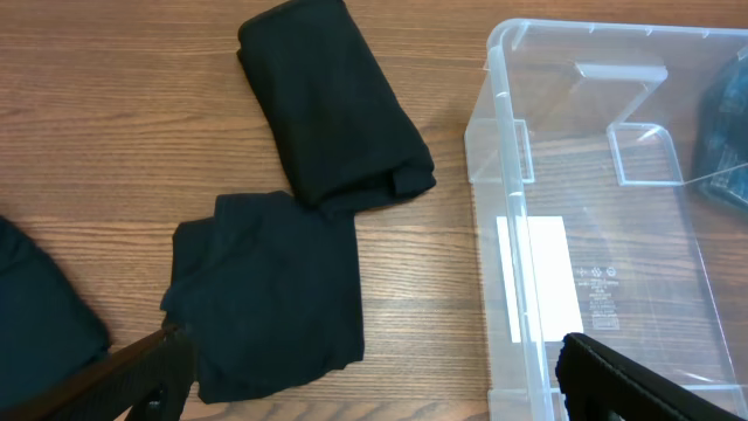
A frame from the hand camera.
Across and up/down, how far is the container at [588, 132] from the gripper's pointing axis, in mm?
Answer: The alignment correction needed for the container at [588, 132] in the end effector's frame is 245 millimeters to the right and 38 millimeters down.
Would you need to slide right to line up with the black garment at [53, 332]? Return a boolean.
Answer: False
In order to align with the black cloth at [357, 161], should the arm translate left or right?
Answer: I'm going with left.
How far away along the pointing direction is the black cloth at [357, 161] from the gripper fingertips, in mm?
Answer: 253 millimeters more.
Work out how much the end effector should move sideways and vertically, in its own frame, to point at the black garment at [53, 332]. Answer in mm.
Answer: It's 263 millimeters to the left and 152 millimeters down in the gripper's frame.
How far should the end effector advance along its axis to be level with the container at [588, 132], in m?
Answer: 0.360 meters more.
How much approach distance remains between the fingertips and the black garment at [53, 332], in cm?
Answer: 16.1 centimeters from the fingertips.
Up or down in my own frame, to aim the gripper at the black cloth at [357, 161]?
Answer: In gripper coordinates, the vertical direction toward the black cloth at [357, 161] is down.
